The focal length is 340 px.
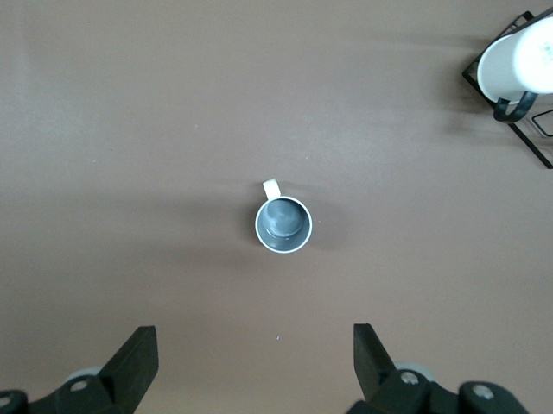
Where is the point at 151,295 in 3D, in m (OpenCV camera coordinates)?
(-0.228, 0.156, 0.596)

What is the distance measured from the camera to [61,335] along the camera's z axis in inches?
23.96

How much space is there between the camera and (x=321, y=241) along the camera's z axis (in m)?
0.579

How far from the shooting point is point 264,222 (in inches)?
22.34

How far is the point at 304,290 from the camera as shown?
589 mm

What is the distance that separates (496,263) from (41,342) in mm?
830

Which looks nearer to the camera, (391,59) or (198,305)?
(391,59)

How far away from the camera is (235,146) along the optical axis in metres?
0.565

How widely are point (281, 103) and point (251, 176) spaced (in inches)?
5.20

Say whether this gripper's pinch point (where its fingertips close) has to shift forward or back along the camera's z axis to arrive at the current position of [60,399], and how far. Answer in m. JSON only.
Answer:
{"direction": "back", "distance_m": 0.066}

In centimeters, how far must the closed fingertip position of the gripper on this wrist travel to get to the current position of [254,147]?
43.3

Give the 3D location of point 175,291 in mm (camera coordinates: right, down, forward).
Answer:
(-183, 148, 594)

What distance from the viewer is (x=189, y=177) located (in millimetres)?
572

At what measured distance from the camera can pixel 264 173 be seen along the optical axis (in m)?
0.569

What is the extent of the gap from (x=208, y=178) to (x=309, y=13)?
0.318 meters

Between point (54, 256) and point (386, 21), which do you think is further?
point (54, 256)

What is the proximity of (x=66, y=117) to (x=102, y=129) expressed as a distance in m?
0.065

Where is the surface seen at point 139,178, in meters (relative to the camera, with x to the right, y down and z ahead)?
(-0.240, -0.051, 0.574)

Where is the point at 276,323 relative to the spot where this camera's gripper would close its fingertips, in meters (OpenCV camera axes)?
(0.008, 0.145, 0.432)

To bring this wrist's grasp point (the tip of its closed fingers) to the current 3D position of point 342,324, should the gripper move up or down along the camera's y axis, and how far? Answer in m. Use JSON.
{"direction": "down", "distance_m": 0.148}

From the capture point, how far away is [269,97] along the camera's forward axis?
1.817 feet

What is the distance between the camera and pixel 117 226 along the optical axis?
584 millimetres

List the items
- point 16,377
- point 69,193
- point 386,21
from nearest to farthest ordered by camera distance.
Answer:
1. point 386,21
2. point 69,193
3. point 16,377

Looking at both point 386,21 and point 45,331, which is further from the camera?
point 45,331

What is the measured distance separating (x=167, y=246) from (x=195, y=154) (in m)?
0.168

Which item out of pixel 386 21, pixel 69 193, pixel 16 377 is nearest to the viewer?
pixel 386 21

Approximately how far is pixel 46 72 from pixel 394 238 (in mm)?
655
